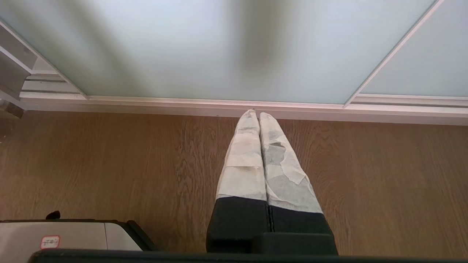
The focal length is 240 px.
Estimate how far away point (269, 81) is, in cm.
64.5
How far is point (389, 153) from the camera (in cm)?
80.9
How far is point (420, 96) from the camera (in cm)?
74.9
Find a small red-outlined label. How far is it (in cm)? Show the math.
Position in the image: (51, 240)
Edge pixels: (40, 242), (59, 241)
Size in pixels = √((59 - 40)² + (242 - 241)²) = 19 px
Real size ≈ 3.4 cm
Distance from the camera = focal length · real size / size in pixels = 240 · 3.4 / 19 = 42.9 cm
